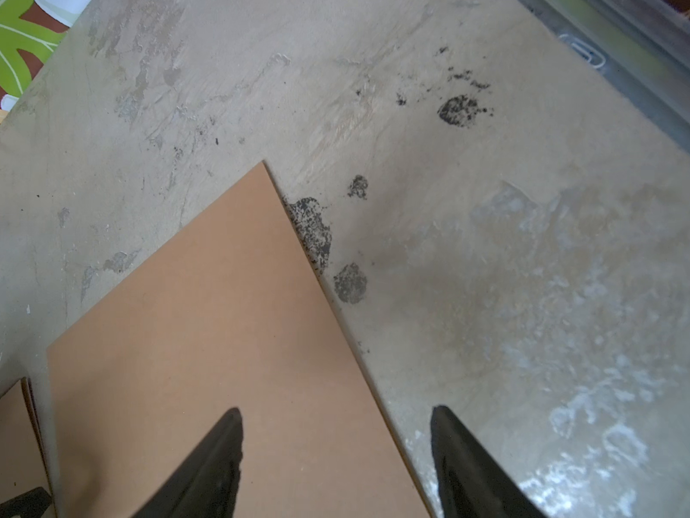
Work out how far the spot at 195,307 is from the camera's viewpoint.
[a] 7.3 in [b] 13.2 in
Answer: a
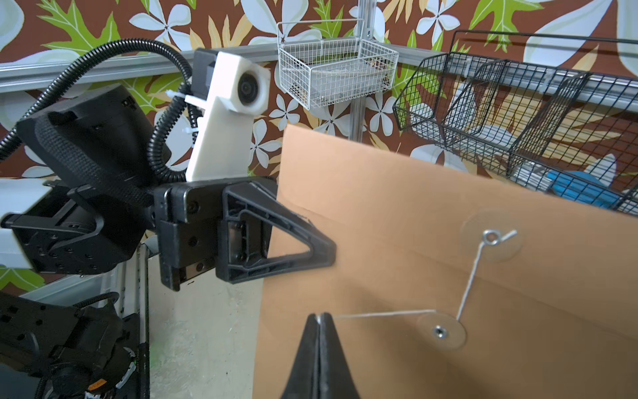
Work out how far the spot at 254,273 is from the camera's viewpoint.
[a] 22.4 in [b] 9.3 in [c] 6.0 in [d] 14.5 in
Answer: c
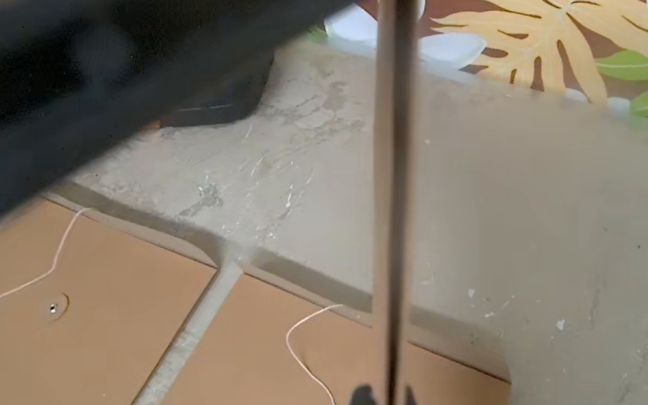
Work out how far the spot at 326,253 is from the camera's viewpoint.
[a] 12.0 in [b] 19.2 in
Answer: b
